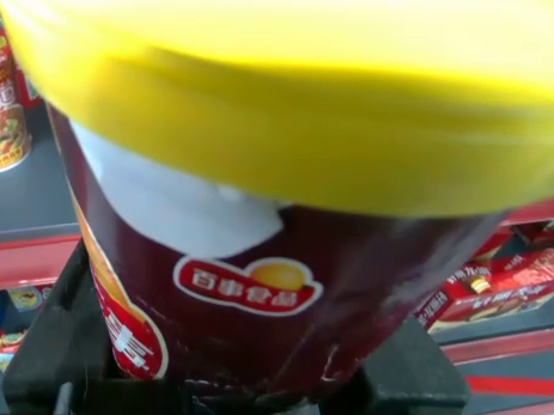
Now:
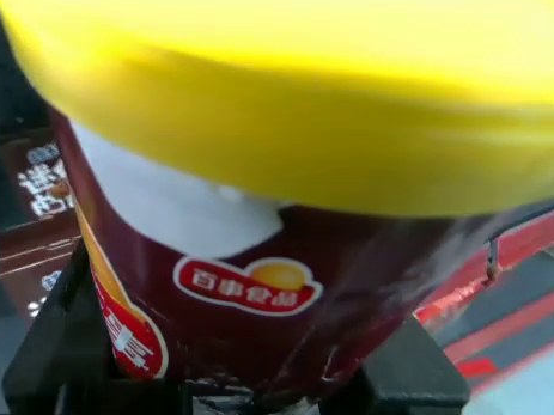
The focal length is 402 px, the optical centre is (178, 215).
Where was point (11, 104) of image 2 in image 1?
out of view
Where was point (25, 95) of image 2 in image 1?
out of view
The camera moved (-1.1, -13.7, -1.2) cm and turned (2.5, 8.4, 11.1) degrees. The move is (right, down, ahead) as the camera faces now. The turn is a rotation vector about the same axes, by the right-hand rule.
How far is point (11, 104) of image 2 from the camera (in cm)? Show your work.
Same point in image 1: out of view, so can't triangulate
Depth by eye: about 43.3 cm
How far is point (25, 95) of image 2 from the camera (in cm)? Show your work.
Same point in image 1: out of view, so can't triangulate
Depth by eye: about 43.2 cm
